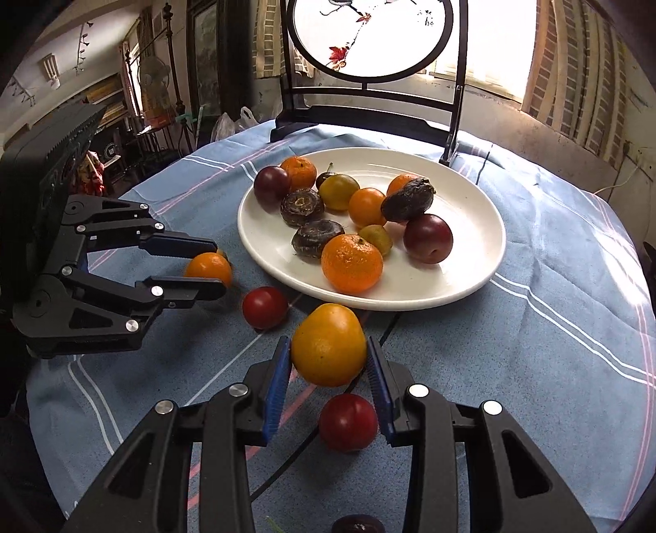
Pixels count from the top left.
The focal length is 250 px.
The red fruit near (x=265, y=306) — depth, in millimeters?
Around 157 mm.

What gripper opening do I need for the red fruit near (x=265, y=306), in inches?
Around 1.2 in across.

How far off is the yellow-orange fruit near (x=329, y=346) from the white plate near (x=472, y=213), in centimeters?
I'd say 22.1 cm.

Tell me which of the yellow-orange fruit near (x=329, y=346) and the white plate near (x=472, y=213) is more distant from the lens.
My answer is the white plate.

